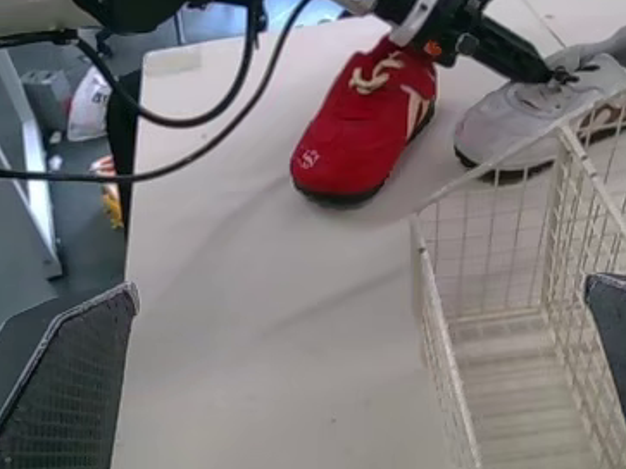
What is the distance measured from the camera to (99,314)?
0.09 metres

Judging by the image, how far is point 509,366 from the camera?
36.0 centimetres

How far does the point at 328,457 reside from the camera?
334 millimetres

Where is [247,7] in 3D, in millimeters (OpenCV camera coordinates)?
(-42, -144, 436)

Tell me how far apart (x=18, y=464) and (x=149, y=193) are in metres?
0.46

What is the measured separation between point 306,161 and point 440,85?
16.8cm

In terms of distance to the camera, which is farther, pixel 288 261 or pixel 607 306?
pixel 288 261

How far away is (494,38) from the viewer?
46.1 centimetres

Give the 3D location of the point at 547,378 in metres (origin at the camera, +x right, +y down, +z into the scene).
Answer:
(0.126, 0.077, 0.352)

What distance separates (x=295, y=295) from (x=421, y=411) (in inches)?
4.42

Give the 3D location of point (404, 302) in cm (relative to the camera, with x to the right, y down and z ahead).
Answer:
(5.5, 4.1, 40.2)

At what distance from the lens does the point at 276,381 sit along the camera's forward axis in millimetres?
373

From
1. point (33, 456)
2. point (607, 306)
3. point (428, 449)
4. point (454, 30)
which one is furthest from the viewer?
point (454, 30)

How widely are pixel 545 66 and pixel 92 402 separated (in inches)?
17.72

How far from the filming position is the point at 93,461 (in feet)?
0.27

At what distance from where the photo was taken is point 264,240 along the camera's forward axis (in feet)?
1.50

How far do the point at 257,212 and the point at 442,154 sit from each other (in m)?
0.14

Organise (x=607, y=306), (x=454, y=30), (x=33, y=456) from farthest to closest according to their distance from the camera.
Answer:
1. (x=454, y=30)
2. (x=607, y=306)
3. (x=33, y=456)

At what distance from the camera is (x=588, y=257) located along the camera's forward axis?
1.050 feet

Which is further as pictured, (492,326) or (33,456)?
(492,326)

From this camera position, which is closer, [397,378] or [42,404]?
[42,404]

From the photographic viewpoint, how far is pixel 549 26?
0.62m

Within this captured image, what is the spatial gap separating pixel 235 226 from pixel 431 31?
0.19 metres
